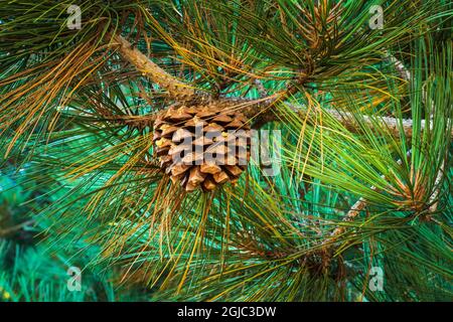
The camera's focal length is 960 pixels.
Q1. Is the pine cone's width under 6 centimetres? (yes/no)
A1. no

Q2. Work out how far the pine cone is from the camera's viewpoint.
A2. 99.0 centimetres

